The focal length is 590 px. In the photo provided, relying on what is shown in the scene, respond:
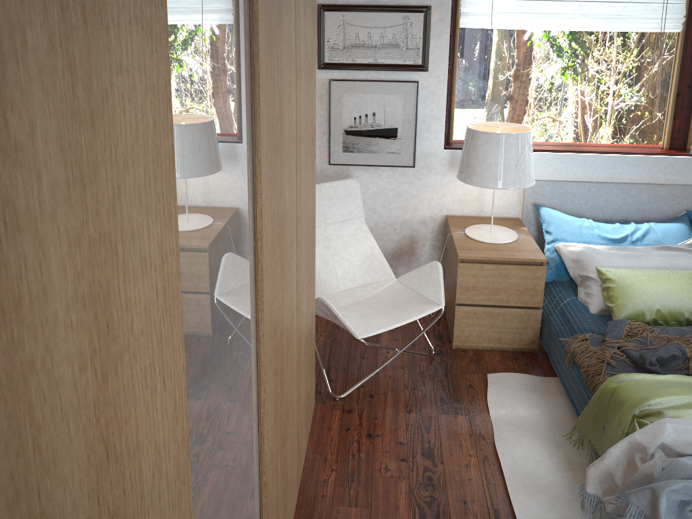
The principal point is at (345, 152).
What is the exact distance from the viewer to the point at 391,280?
10.1 ft

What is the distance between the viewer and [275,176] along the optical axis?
1.26 metres

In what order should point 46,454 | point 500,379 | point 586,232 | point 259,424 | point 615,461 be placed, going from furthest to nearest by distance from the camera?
1. point 586,232
2. point 500,379
3. point 615,461
4. point 259,424
5. point 46,454

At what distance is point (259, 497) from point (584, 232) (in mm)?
2414

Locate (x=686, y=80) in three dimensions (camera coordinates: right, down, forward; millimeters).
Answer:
(1945, -413, 3364)

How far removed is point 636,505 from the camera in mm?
1690

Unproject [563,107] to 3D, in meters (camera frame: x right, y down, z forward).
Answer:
(1.28, -0.27, 3.45)

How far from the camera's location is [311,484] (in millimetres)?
2128

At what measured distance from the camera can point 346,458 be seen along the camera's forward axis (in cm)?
226

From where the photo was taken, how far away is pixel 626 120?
3.45 m

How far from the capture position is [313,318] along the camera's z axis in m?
2.07

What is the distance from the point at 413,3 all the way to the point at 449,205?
118 cm

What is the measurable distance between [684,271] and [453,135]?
1.38m

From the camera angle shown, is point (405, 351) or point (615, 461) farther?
point (405, 351)

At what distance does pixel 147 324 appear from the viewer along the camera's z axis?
586mm

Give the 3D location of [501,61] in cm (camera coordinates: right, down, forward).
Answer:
(90, -53, 342)

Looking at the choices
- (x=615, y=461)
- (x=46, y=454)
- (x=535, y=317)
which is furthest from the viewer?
(x=535, y=317)

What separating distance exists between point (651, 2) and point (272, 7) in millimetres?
2834

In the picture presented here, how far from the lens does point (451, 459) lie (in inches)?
88.9

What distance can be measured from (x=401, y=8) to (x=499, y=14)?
1.88 feet

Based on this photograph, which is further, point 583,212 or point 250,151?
point 583,212

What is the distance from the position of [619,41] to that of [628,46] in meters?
0.06

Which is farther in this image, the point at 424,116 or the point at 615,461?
the point at 424,116
